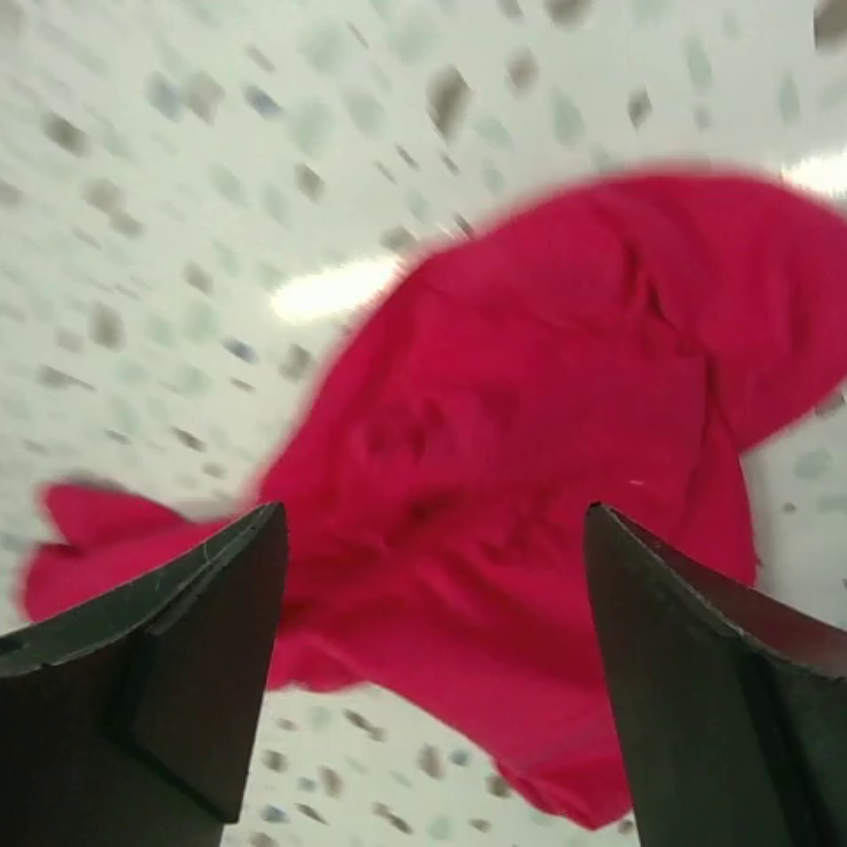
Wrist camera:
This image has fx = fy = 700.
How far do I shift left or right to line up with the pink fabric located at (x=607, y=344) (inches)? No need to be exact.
Close to 3in right.

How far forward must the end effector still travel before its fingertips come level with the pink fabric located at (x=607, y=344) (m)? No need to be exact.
The pink fabric located at (x=607, y=344) is 0.12m ahead.

